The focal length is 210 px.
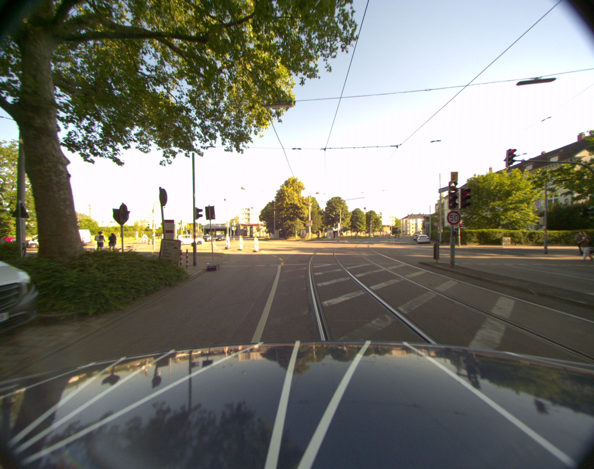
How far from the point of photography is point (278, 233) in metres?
57.6

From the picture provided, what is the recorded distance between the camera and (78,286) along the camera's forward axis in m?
4.39

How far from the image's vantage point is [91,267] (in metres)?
5.07

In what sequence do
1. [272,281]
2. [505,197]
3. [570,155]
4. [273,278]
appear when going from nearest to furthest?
1. [272,281]
2. [273,278]
3. [505,197]
4. [570,155]

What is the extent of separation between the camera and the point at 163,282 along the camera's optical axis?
20.1ft

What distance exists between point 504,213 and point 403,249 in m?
18.0

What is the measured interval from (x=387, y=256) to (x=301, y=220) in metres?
39.3

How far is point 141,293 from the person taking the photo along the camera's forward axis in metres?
5.19

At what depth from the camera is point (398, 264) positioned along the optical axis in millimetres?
10636

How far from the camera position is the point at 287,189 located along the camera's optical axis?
1864 inches

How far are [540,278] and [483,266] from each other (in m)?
2.69

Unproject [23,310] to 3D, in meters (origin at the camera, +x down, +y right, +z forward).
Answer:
(1.13, -4.20, 3.19)

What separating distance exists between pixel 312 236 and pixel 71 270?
141 feet

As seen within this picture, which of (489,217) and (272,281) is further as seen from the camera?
(489,217)

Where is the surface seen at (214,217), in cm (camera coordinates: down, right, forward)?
(-88, -387, 960)

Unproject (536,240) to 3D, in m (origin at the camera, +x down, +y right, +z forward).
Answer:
(0.47, 29.14, 25.51)

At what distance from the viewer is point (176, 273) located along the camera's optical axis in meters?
6.77

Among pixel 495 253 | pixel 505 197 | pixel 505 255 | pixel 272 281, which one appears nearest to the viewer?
pixel 272 281

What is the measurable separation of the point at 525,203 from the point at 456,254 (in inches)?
781

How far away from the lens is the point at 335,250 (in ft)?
62.8

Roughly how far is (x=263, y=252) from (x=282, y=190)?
33319mm

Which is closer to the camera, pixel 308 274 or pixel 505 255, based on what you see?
pixel 308 274

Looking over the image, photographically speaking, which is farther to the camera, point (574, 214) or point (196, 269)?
point (574, 214)
